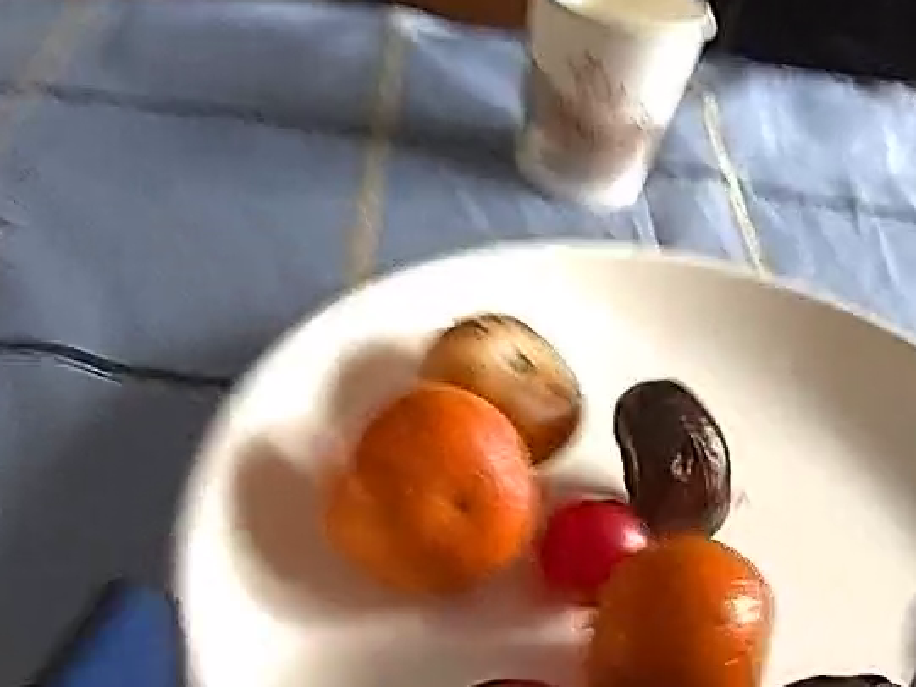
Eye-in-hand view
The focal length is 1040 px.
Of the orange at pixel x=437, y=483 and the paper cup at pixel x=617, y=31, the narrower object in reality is the orange.
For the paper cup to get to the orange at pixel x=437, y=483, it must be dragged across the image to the left.
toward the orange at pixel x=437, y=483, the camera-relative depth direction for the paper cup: closer
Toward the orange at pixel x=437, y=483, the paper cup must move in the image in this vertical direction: down.
